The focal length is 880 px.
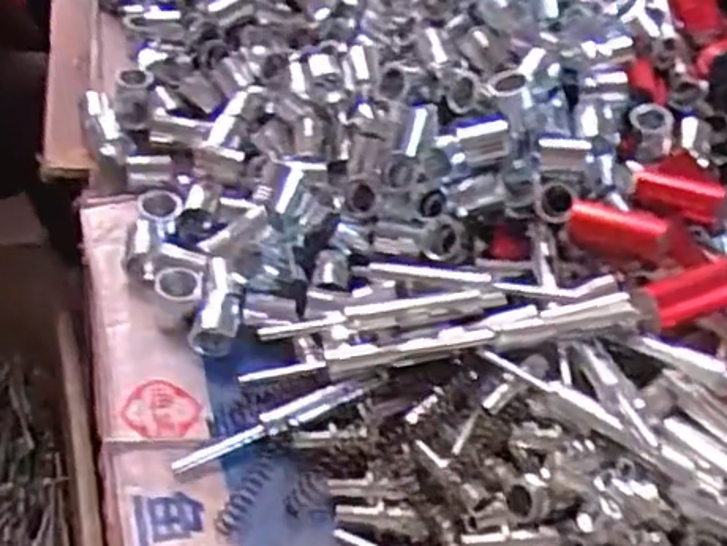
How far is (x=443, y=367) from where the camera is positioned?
55.7 cm

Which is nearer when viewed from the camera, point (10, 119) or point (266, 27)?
point (266, 27)

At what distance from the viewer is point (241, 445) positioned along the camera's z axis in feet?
1.705

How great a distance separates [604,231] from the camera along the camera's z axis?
23.11 inches

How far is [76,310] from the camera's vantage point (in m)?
1.030

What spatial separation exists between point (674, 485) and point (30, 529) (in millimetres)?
704

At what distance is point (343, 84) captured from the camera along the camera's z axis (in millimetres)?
676

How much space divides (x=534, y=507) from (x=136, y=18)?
557 millimetres

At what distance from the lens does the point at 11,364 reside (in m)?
1.041

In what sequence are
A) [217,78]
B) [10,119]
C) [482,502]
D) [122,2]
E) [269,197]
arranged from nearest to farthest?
[482,502]
[269,197]
[217,78]
[122,2]
[10,119]

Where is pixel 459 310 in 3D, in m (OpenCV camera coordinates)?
(0.062, 0.024, 0.573)

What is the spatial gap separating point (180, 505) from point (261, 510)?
0.145ft

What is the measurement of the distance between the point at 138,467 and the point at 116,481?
0.045ft

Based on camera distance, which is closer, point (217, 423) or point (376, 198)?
point (217, 423)

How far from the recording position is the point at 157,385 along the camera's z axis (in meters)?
0.545

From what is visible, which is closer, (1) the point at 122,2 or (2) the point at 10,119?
(1) the point at 122,2

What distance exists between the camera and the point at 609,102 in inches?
25.70

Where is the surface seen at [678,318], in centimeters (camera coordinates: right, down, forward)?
(19.2, 2.8, 54.2)

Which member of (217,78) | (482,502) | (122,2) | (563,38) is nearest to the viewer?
(482,502)

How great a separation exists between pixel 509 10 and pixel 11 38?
0.557 m

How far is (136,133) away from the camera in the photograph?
716 millimetres

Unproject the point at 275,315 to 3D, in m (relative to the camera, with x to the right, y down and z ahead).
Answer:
(-0.057, 0.028, 0.579)

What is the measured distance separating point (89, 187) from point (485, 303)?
0.328 meters
